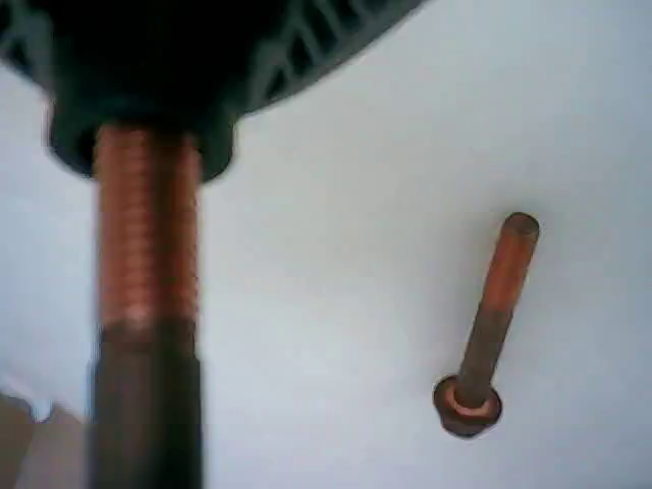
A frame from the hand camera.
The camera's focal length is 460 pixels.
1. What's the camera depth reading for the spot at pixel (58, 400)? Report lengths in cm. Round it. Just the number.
23
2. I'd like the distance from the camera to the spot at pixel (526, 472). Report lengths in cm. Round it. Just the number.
22
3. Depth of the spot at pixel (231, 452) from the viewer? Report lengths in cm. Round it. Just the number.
23
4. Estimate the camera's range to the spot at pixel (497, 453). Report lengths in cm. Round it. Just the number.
22
